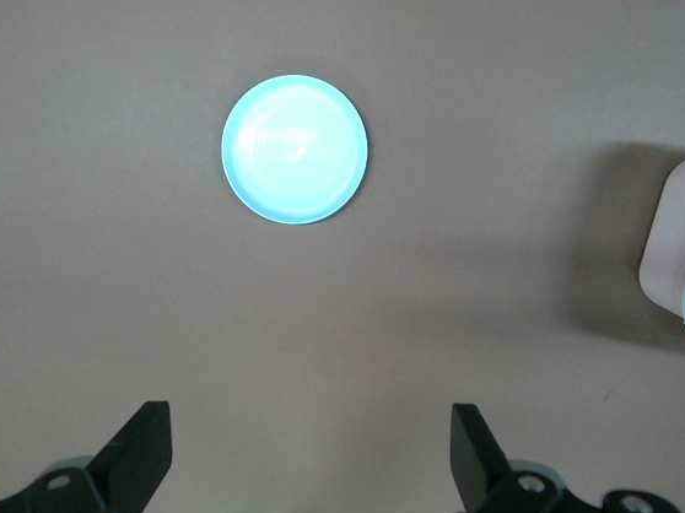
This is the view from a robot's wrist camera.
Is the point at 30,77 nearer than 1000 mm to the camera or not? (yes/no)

yes

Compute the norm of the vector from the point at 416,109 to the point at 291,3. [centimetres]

approximately 20.4 cm

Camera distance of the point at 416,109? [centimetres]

approximately 60.0 cm

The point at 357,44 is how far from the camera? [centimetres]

approximately 58.9 cm

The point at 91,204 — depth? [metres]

approximately 0.635 m

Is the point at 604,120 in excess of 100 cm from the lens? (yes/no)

no

